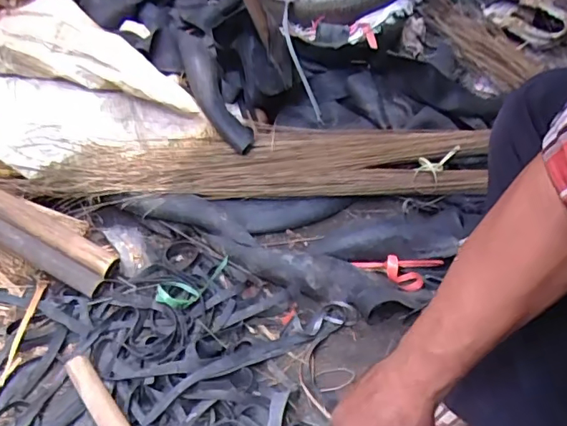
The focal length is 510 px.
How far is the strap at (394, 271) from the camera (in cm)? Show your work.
Endpoints: (352, 264), (443, 261)
True size ≈ 15.2 cm
Size in the image = √((443 − 352)² + (264 − 261)²) = 91 px
Distance = focal length × true size ÷ size in the image = 510 × 15.2 ÷ 91 = 85.2 cm
